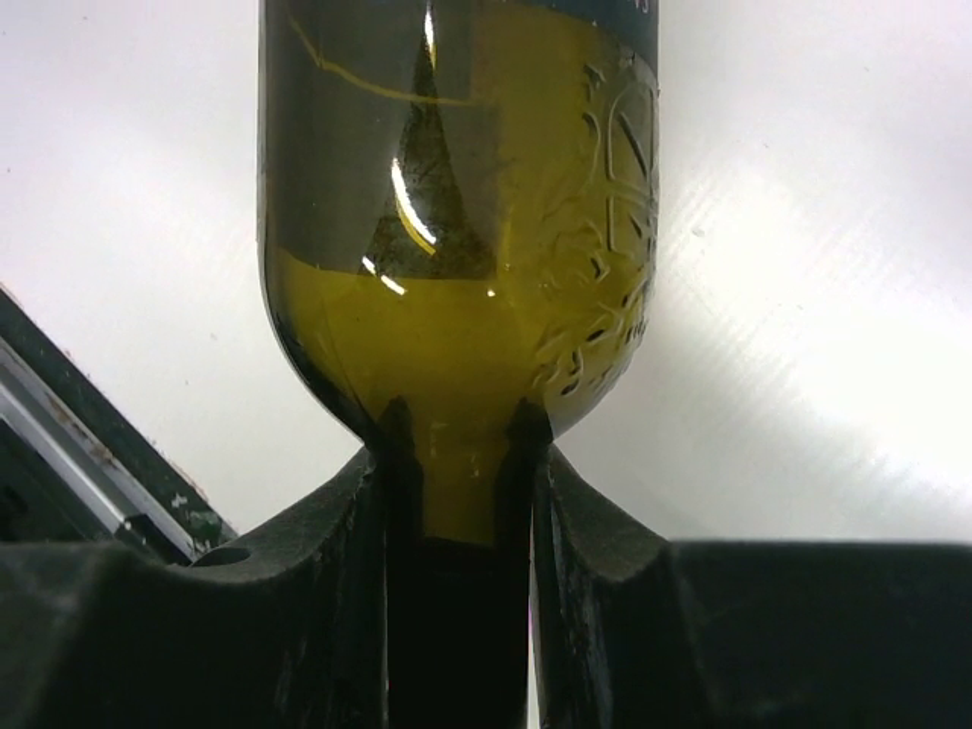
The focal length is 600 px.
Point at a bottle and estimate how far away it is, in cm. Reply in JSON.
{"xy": [460, 167], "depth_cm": 8.9}
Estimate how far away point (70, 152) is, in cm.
25.1
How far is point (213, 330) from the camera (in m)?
0.235
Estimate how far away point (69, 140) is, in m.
0.251
